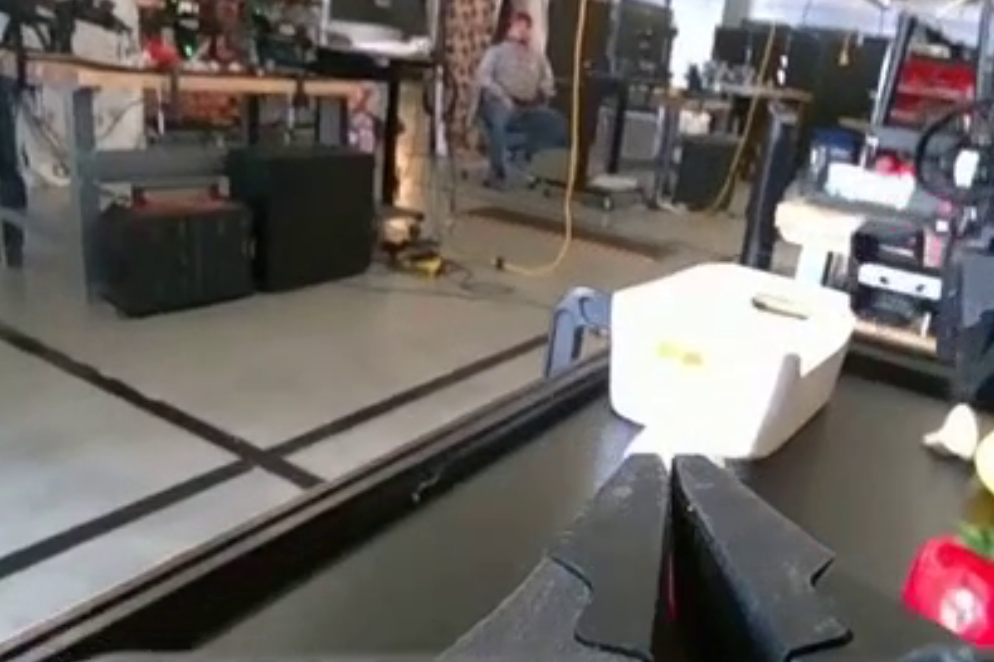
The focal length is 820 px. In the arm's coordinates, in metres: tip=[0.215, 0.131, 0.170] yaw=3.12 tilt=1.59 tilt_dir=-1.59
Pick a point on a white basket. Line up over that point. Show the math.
White basket: pixel (736, 401)
Going straight down, the gripper lands: below the picture
Error right in the picture ≈ 0.094 m
Error up in the picture ≈ 0.407 m
Picture right, in the arm's axes = (cos(yaw), sin(yaw)) = (cos(3.12), sin(3.12)) = (-1.000, 0.022)
Picture up, in the arm's axes = (-sin(yaw), cos(yaw)) = (-0.022, -1.000)
Move = error right · picture right + error up · picture up = 0.094 · (-1.000, 0.022) + 0.407 · (-0.022, -1.000) = (-0.103, -0.405) m
Goal = tip + move = (0.215, 0.131) + (-0.103, -0.405) = (0.112, -0.274) m
Distance to move = √((-0.103)² + (-0.405)²) = 0.418 m
Lined up before the move (within 0.02 m)? 0.418 ≥ 0.02, so no
